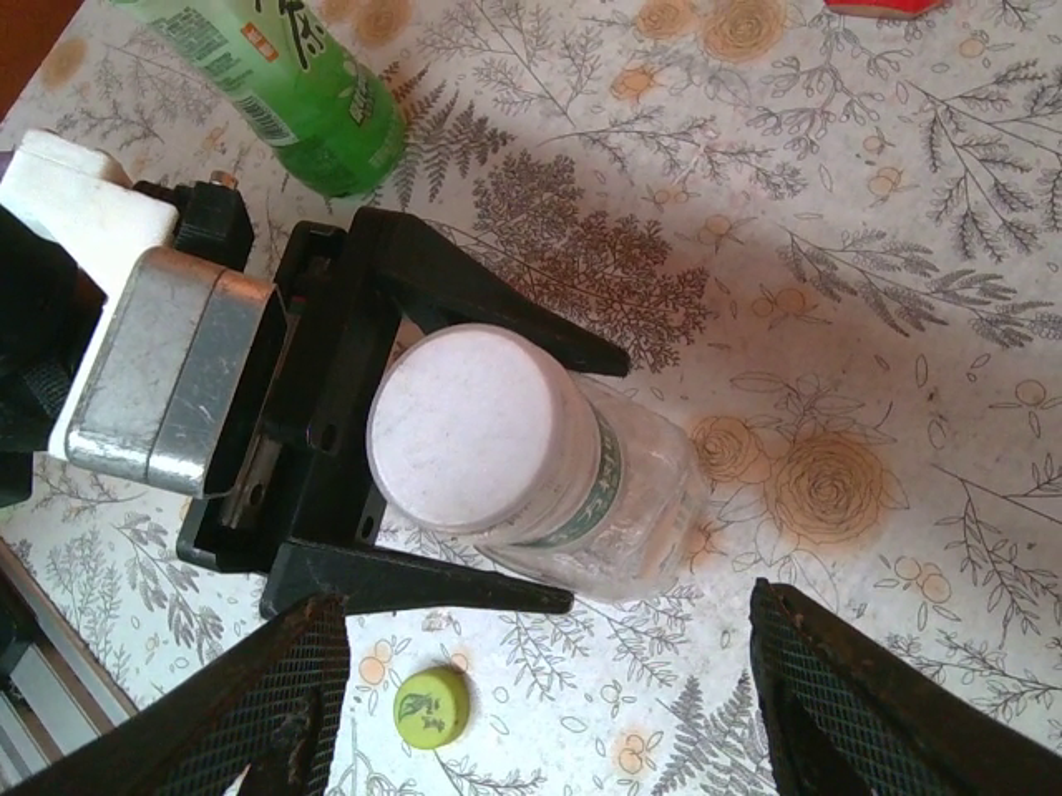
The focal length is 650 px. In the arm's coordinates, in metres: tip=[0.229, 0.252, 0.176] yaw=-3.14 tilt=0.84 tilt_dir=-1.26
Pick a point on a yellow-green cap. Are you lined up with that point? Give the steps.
Yellow-green cap: pixel (432, 710)
Spot straight below the gripper: (684, 615)
Gap right in the image ≈ -0.101 m
Gap up in the image ≈ -0.035 m
Image right, in the arm's axes = (cos(yaw), sin(yaw)) = (cos(-3.14), sin(-3.14)) = (-1.000, -0.002)
Image up, in the arm's axes = (-sin(yaw), cos(yaw)) = (0.002, -1.000)
Move = gap right × image right + gap up × image up = -0.101 × (-1.000, -0.002) + (-0.035) × (0.002, -1.000) = (0.101, 0.035) m
Goal = tip + move = (0.229, 0.252) + (0.101, 0.035) = (0.330, 0.287) m
Distance to move = √(0.101² + 0.035²) = 0.107 m
Lined up (within 0.02 m)? 0.107 ≥ 0.02, so no
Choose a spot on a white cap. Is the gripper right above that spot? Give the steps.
White cap: pixel (478, 428)
Spot straight below the gripper: (684, 615)
Gap right in the image ≈ -0.013 m
Gap up in the image ≈ 0.032 m
Image right, in the arm's axes = (cos(yaw), sin(yaw)) = (cos(-3.14), sin(-3.14)) = (-1.000, -0.002)
Image up, in the arm's axes = (-sin(yaw), cos(yaw)) = (0.002, -1.000)
Move = gap right × image right + gap up × image up = -0.013 × (-1.000, -0.002) + 0.032 × (0.002, -1.000) = (0.013, -0.032) m
Goal = tip + move = (0.229, 0.252) + (0.013, -0.032) = (0.242, 0.220) m
Distance to move = √(0.013² + (-0.032)²) = 0.035 m
Lined up (within 0.02 m)? 0.035 ≥ 0.02, so no
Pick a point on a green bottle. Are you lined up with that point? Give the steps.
Green bottle: pixel (307, 92)
Spot straight below the gripper: (684, 615)
Gap right in the image ≈ -0.140 m
Gap up in the image ≈ 0.227 m
Image right, in the arm's axes = (cos(yaw), sin(yaw)) = (cos(-3.14), sin(-3.14)) = (-1.000, -0.002)
Image up, in the arm's axes = (-sin(yaw), cos(yaw)) = (0.002, -1.000)
Move = gap right × image right + gap up × image up = -0.140 × (-1.000, -0.002) + 0.227 × (0.002, -1.000) = (0.140, -0.227) m
Goal = tip + move = (0.229, 0.252) + (0.140, -0.227) = (0.369, 0.025) m
Distance to move = √(0.140² + (-0.227)²) = 0.267 m
Lined up (within 0.02 m)? 0.267 ≥ 0.02, so no
